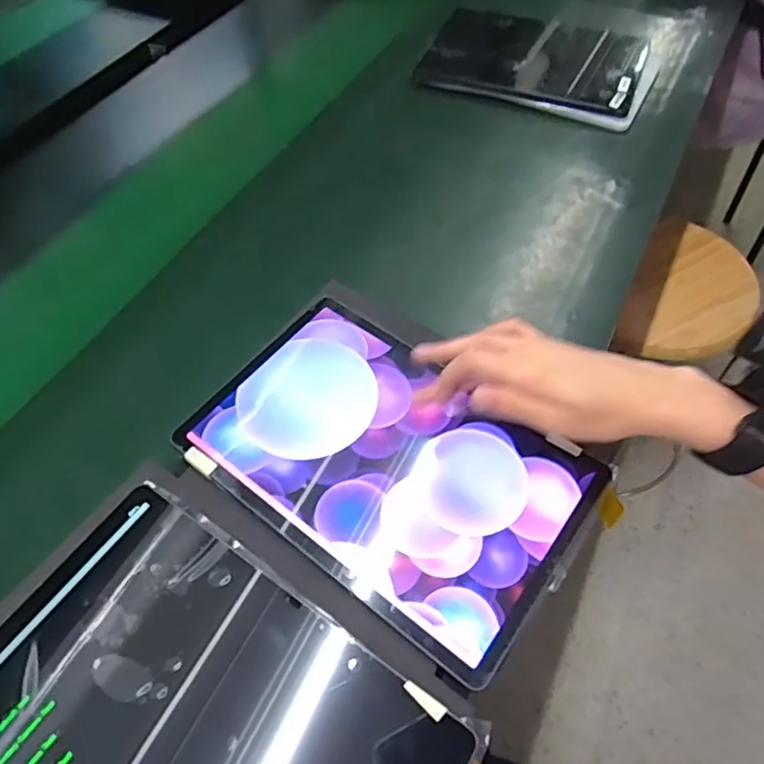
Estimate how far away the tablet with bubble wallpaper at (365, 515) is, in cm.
38.2
